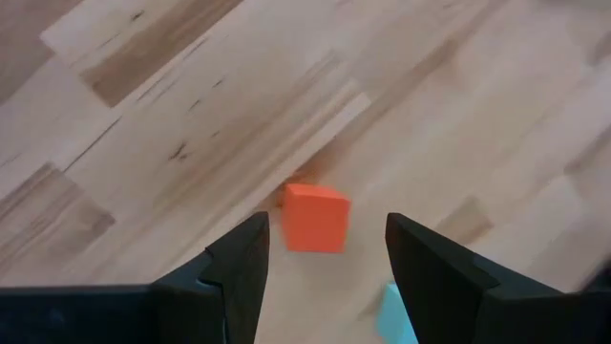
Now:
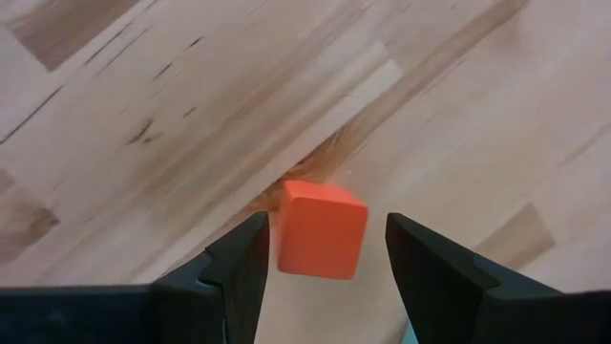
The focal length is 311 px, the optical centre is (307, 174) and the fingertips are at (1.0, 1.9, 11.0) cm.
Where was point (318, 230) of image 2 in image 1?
[317, 217]
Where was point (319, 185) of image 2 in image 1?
[313, 186]
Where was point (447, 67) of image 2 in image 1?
[406, 96]
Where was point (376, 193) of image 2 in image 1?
[356, 190]
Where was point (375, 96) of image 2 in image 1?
[352, 119]
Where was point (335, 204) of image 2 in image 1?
[328, 199]
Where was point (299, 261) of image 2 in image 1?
[300, 242]
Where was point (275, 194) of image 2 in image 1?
[280, 194]
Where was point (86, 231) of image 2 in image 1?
[136, 228]
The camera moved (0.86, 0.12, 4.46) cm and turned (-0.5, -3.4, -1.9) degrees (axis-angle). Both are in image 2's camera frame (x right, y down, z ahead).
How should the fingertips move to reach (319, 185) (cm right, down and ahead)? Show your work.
Same point in image 1: (313, 186)
Lens distortion: small
Without the rotation = (313, 186) rotated by (0.5, 3.4, 1.9) degrees = (331, 184)
Shift in x = 331 - 319 = 12 px
Pixels from centre = 331 - 307 = 24 px
Depth = (focal length * move right - pixels from centre * move ahead) / shift = (311 * 0.86 - 24 * 4.46) / 12 = (267.46 - 107.04) / 12 = 160.42 / 12 = 13.4 cm
Right of the camera = (x - centre x) * depth / focal length = (319 - 307) * 13.4 / 311 = 0.5 cm
Down from the camera = (y - centre y) * depth / focal length = (185 - 174) * 13.4 / 311 = 0.5 cm
From the fingertips = (right, down, depth) - fingertips = (0.5, 0.5, 13.4) - (1.0, 1.9, 11.0) = (-0.5, -1.4, 2.4) cm
Is that point where the fingertips would close? no
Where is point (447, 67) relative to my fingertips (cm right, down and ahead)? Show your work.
Same point in image 1: (406, 96)
Lens distortion: small
Without the rotation = (406, 96) rotated by (0.5, 3.4, 1.9) degrees = (430, 95)
Shift in y = 95 - 67 = 28 px
Pixels from centre = 95 - 174 = -79 px
Depth = (focal length * move down - pixels from centre * move ahead) / shift = (311 * 0.12 - (-79) * 4.46) / 28 = (37.32 - (-352.34)) / 28 = 389.66 / 28 = 13.9 cm
Right of the camera = (x - centre x) * depth / focal length = (447 - 307) * 13.9 / 311 = 6.3 cm
Down from the camera = (y - centre y) * depth / focal length = (67 - 174) * 13.9 / 311 = -4.8 cm
From the fingertips = (right, down, depth) - fingertips = (6.3, -4.8, 13.9) - (1.0, 1.9, 11.0) = (5.3, -6.7, 2.9) cm
Is that point where the fingertips would close? no
